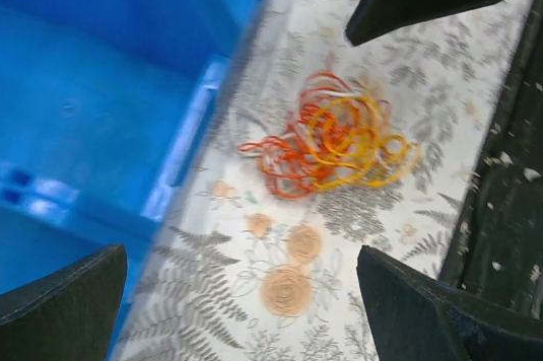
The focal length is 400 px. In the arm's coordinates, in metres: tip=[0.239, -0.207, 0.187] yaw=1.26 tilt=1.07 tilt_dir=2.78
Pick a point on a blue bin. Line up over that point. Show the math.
Blue bin: pixel (76, 72)
Spot straight below the gripper: (224, 270)
Error right in the image ≈ -0.124 m
Error up in the image ≈ 0.160 m
Image right, in the arm's axes = (cos(yaw), sin(yaw)) = (cos(1.26), sin(1.26)) = (0.306, 0.952)
Image up, in the arm's axes = (-sin(yaw), cos(yaw)) = (-0.952, 0.306)
Move = error right × image right + error up × image up = -0.124 × (0.306, 0.952) + 0.160 × (-0.952, 0.306) = (-0.190, -0.069) m
Target = tip + move = (0.239, -0.207) + (-0.190, -0.069) = (0.049, -0.276) m
Length of the move = √((-0.190)² + (-0.069)²) = 0.202 m
Lined up already (within 0.02 m)? 0.202 ≥ 0.02, so no
